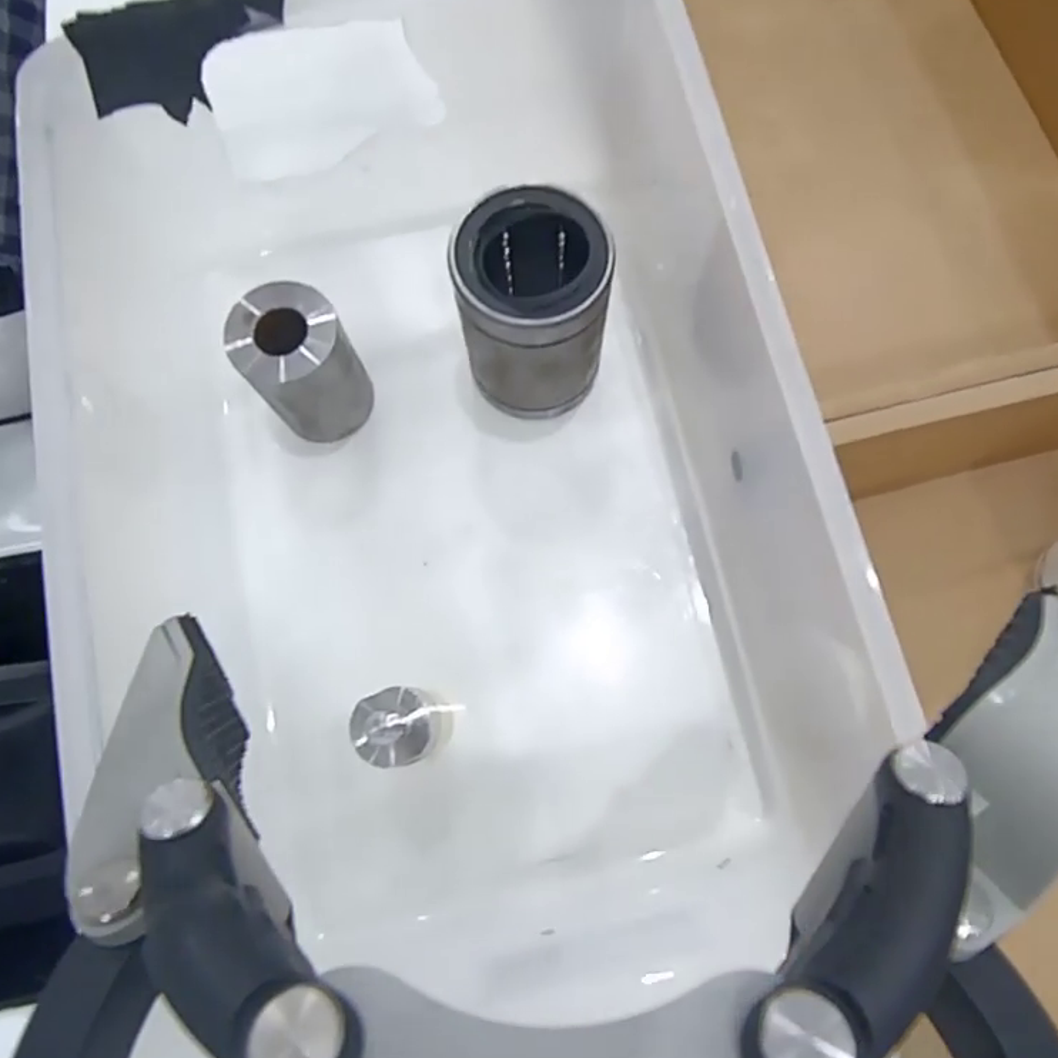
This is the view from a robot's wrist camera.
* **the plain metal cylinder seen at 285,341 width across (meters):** 0.04
